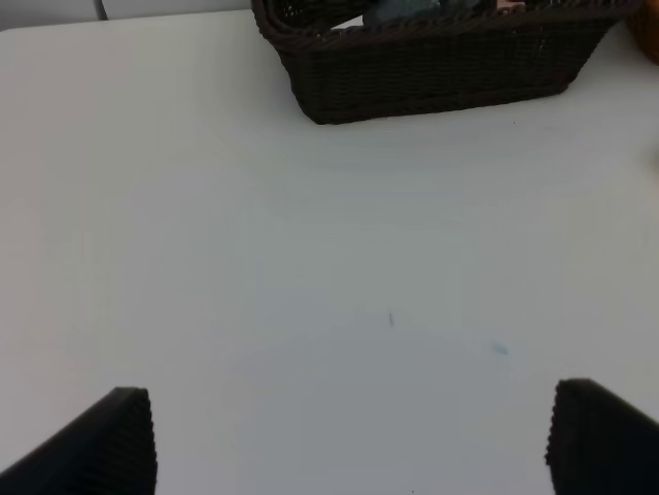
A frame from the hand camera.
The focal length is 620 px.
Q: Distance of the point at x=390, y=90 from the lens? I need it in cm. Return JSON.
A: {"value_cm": 47.0}
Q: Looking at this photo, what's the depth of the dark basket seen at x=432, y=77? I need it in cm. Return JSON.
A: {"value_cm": 46.2}
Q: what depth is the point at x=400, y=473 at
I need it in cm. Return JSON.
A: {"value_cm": 33.1}
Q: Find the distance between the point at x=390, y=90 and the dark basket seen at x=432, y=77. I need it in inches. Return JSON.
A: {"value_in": 1.3}
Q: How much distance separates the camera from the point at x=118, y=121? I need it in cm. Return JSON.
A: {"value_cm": 51.6}
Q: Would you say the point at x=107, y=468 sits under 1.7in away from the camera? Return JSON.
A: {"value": false}
